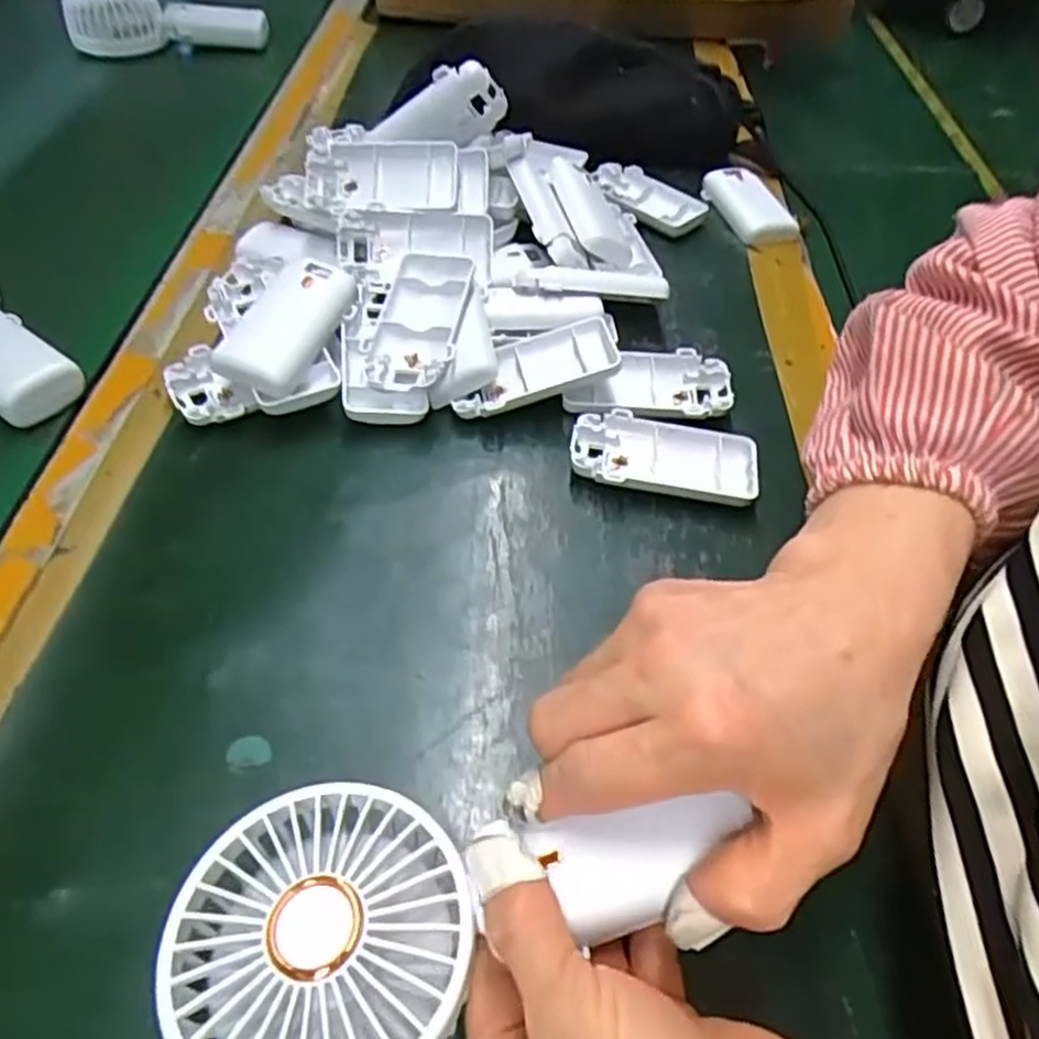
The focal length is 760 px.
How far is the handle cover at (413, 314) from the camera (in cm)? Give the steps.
Endpoints: (441, 256), (398, 391)
Actual size ≈ 7.8 cm
Size in the image = √((441 − 398)² + (391 − 256)²) = 142 px
Distance = focal length × actual size / size in the image = 760 × 7.8 / 142 = 41.7 cm
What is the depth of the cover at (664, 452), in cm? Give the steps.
Endpoints: (570, 440), (758, 472)
Actual size ≈ 9.8 cm
Size in the image = √((758 − 570)² + (472 − 440)²) = 191 px
Distance = focal length × actual size / size in the image = 760 × 9.8 / 191 = 39.0 cm
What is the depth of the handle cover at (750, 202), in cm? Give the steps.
Endpoints: (716, 169), (779, 242)
Actual size ≈ 7.2 cm
Size in the image = √((779 − 716)² + (242 − 169)²) = 96 px
Distance = focal length × actual size / size in the image = 760 × 7.2 / 96 = 57.0 cm
